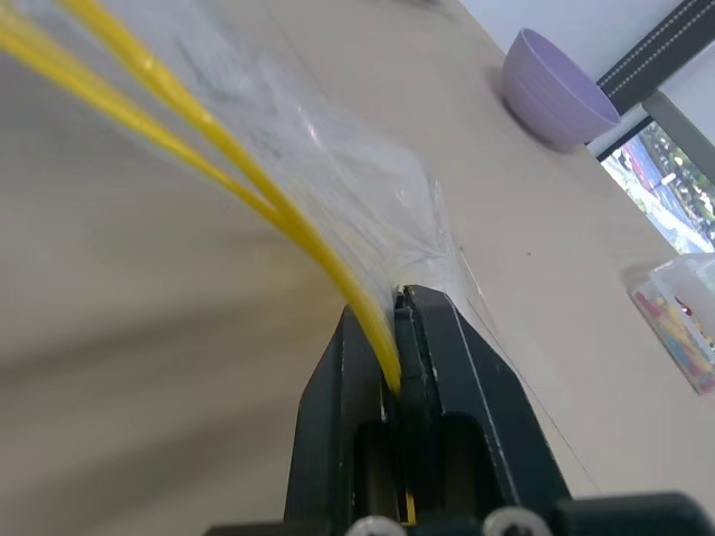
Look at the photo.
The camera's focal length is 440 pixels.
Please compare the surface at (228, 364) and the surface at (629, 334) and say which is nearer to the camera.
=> the surface at (228, 364)
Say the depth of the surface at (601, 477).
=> 20.9 centimetres
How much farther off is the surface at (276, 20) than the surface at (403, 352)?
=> 18.8 centimetres
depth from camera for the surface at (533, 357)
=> 23.1 centimetres
